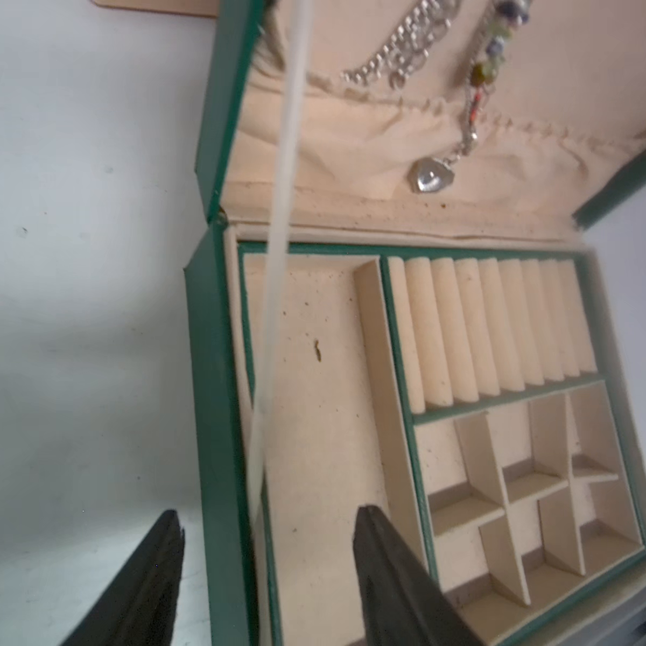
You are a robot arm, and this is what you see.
Query: What's the left/right, up/down, in/out move that gets the jaws onto the lid at pixel (x=597, y=88)?
Result: right by 12.9 centimeters, up by 9.9 centimeters, forward by 10.5 centimeters
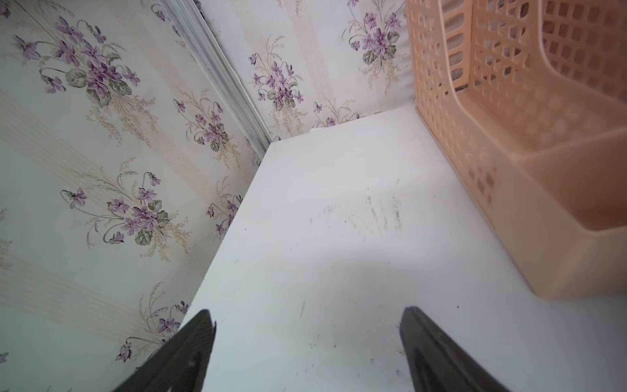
Query: What's the left/right, up/down, in/out move that gets the jaws onto the peach slotted file holder at pixel (x=527, y=129)?
Result: right by 25.5 centimeters, up by 3.4 centimeters, forward by 19.8 centimeters
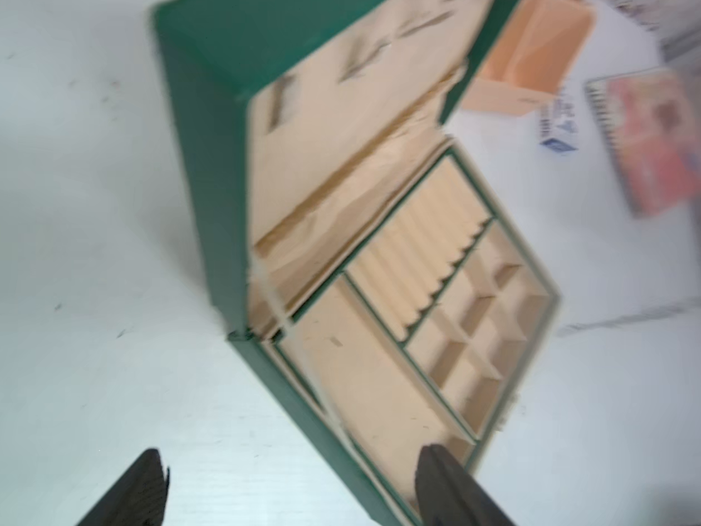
Query: What's the left/right, up/down, in/out move that gets the jaws onto the lid at pixel (x=319, y=87)?
Result: right by 0.8 centimeters, up by 7.6 centimeters, forward by 8.3 centimeters
